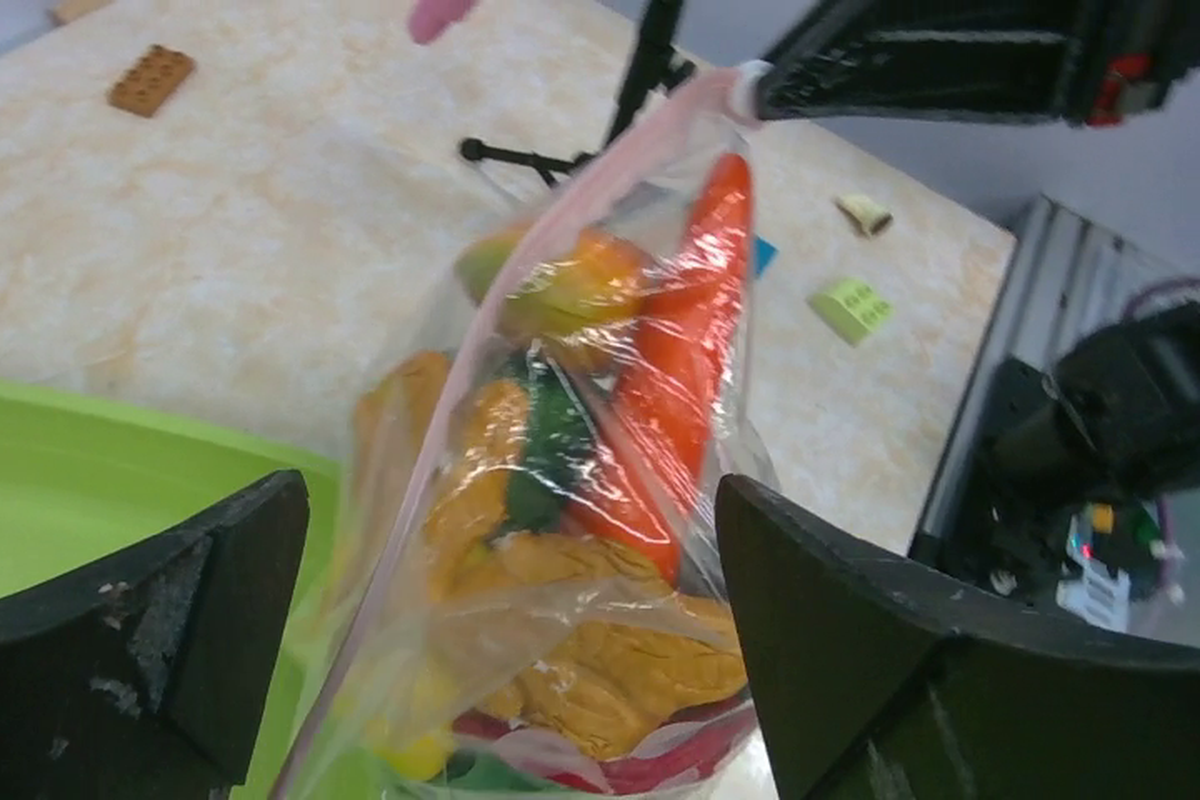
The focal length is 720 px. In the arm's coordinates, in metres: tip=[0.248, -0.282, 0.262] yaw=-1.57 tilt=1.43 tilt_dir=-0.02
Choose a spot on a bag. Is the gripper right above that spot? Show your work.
Bag: pixel (515, 637)
Where the gripper would land: (483, 558)
Gap right in the image: about 0.009 m
Gap up in the image: about -0.018 m
Image right, in the arm's axes = (cos(yaw), sin(yaw)) = (cos(-1.57), sin(-1.57)) = (0.001, -1.000)
Image up, in the arm's axes = (-sin(yaw), cos(yaw)) = (1.000, 0.001)
Move = gap right * image right + gap up * image up = 0.009 * (0.001, -1.000) + (-0.018) * (1.000, 0.001) = (-0.018, -0.009) m
Target = tip + move = (0.248, -0.282) + (-0.018, -0.009) = (0.230, -0.291) m
Length of the move = sqrt((-0.018)^2 + (-0.009)^2) = 0.02012 m
Lined up (within 0.02 m)? 0.02012 >= 0.02, so no
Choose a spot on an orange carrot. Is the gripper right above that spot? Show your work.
Orange carrot: pixel (642, 482)
Where the gripper would land: (483, 558)
Gap right in the image: about 0.040 m
Gap up in the image: about 0.020 m
Image right, in the arm's axes = (cos(yaw), sin(yaw)) = (cos(-1.57), sin(-1.57)) = (0.001, -1.000)
Image up, in the arm's axes = (-sin(yaw), cos(yaw)) = (1.000, 0.001)
Move = gap right * image right + gap up * image up = 0.040 * (0.001, -1.000) + 0.020 * (1.000, 0.001) = (0.020, -0.040) m
Target = tip + move = (0.248, -0.282) + (0.020, -0.040) = (0.268, -0.322) m
Length of the move = sqrt(0.020^2 + (-0.040)^2) = 0.045 m
Lined up (within 0.02 m)? 0.045 >= 0.02, so no
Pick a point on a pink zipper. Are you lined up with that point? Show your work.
Pink zipper: pixel (652, 140)
Where the gripper would land: (483, 558)
Gap right in the image: about 0.043 m
Gap up in the image: about 0.115 m
Image right, in the arm's axes = (cos(yaw), sin(yaw)) = (cos(-1.57), sin(-1.57)) = (0.001, -1.000)
Image up, in the arm's axes = (-sin(yaw), cos(yaw)) = (1.000, 0.001)
Move = gap right * image right + gap up * image up = 0.043 * (0.001, -1.000) + 0.115 * (1.000, 0.001) = (0.115, -0.043) m
Target = tip + move = (0.248, -0.282) + (0.115, -0.043) = (0.363, -0.325) m
Length of the move = sqrt(0.115^2 + (-0.043)^2) = 0.123 m
Lined up (within 0.02 m)? 0.123 >= 0.02, so no
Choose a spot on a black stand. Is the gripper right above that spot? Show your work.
Black stand: pixel (657, 67)
Where the gripper would land: (483, 558)
Gap right in the image: about 0.094 m
Gap up in the image: about 0.298 m
Image right, in the arm's axes = (cos(yaw), sin(yaw)) = (cos(-1.57), sin(-1.57)) = (0.001, -1.000)
Image up, in the arm's axes = (-sin(yaw), cos(yaw)) = (1.000, 0.001)
Move = gap right * image right + gap up * image up = 0.094 * (0.001, -1.000) + 0.298 * (1.000, 0.001) = (0.298, -0.094) m
Target = tip + move = (0.248, -0.282) + (0.298, -0.094) = (0.546, -0.376) m
Length of the move = sqrt(0.298^2 + (-0.094)^2) = 0.312 m
Lined up (within 0.02 m)? 0.312 >= 0.02, so no
